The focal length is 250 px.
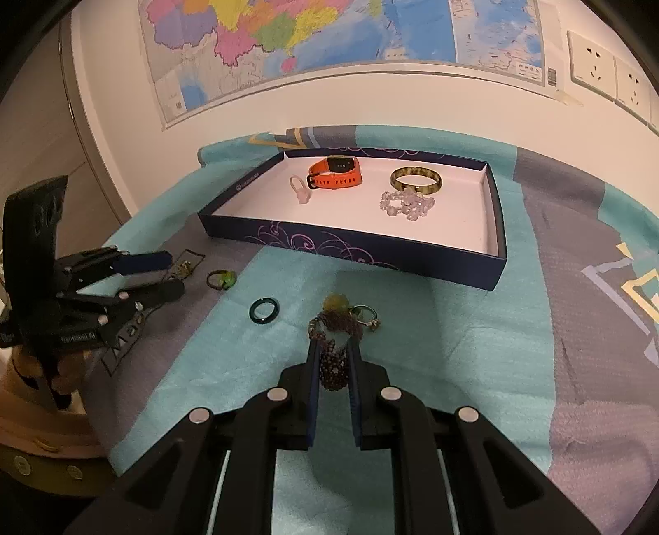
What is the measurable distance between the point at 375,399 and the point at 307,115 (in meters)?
0.46

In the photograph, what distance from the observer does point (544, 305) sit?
13.7 centimetres

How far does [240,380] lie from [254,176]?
0.900 ft

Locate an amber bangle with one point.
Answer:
[416, 181]

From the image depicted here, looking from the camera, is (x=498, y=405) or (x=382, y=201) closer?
(x=498, y=405)

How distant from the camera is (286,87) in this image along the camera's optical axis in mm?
351

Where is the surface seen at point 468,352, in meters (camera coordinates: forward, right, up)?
(0.131, 0.083, -0.041)

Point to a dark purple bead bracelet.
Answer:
(336,353)

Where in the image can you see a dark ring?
(264, 310)

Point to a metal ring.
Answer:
(366, 317)

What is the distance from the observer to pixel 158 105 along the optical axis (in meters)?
0.48

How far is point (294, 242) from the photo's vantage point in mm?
211

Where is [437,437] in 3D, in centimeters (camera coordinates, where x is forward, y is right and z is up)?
(6.3, 3.3, -4.8)

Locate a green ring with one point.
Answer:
(221, 280)

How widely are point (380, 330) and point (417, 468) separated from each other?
0.11 metres

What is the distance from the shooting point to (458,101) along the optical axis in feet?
0.84

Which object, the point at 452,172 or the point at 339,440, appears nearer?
the point at 339,440

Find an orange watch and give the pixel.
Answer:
(336, 170)

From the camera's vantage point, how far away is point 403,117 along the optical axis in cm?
31.5

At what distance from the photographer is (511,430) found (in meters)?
0.09

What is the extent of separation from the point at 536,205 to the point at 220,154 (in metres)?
0.62

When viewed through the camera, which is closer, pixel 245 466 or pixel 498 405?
pixel 245 466

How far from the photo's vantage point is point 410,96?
0.29 m
